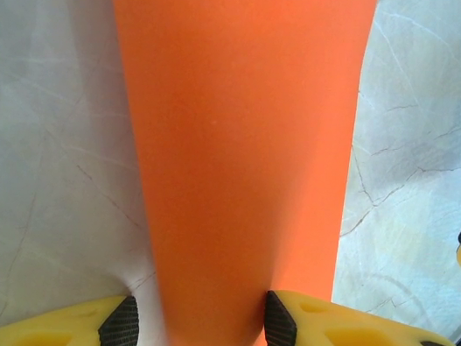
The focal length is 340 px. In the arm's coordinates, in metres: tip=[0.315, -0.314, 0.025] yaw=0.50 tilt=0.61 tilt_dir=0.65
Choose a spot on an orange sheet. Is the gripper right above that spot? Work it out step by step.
Orange sheet: pixel (242, 57)
Spot straight below the gripper: (196, 307)
Gap right in the picture ≈ 0.013 m
Gap up in the picture ≈ 0.064 m
Picture right, in the arm's axes = (cos(yaw), sin(yaw)) = (cos(0.50), sin(0.50)) = (0.878, 0.479)
Picture up, in the arm's axes = (-sin(yaw), cos(yaw)) = (-0.479, 0.878)
Move = gap right × picture right + gap up × picture up = 0.013 × (0.878, 0.479) + 0.064 × (-0.479, 0.878) = (-0.019, 0.062) m
New position = tip + move = (0.315, -0.314) + (-0.019, 0.062) = (0.296, -0.252) m
Length of the move = √((-0.019)² + 0.062²) = 0.065 m
Lined up (within 0.02 m)? 0.065 ≥ 0.02, so no
